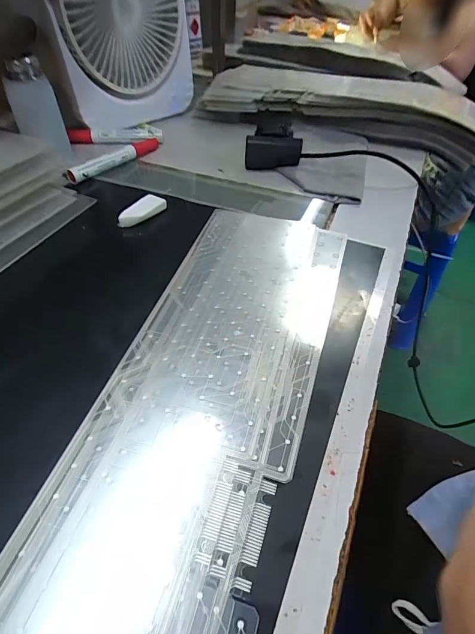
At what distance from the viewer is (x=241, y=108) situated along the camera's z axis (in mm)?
582

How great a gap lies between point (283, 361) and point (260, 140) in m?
0.34

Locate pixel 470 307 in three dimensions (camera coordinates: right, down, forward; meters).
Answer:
(1.167, -0.018, 1.821)

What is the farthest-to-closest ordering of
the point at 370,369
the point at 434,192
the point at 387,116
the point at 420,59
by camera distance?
the point at 434,192 → the point at 420,59 → the point at 387,116 → the point at 370,369

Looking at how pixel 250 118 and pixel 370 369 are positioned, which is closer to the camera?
pixel 370 369

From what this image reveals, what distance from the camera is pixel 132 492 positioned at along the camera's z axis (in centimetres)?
18.0

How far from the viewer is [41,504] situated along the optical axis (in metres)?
0.17

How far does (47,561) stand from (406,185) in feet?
1.73

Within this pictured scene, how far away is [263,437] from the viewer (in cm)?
20.9

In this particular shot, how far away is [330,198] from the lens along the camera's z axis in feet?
1.45

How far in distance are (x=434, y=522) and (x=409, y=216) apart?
13.38 inches

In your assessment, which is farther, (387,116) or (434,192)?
(434,192)

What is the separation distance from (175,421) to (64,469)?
0.07m

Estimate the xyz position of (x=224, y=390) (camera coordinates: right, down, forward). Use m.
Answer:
(-0.009, 0.054, 0.234)

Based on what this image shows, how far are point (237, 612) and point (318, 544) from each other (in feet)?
0.17

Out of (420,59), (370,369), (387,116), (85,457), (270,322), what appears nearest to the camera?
(85,457)

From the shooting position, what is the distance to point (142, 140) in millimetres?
540

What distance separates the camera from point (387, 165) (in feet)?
1.57

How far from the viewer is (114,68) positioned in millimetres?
572

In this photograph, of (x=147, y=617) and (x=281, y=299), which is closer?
(x=147, y=617)

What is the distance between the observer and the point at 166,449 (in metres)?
0.20

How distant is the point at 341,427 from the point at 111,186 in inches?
15.95

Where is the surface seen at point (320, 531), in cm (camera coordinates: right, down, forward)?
(4.5, 11.7, 17.1)
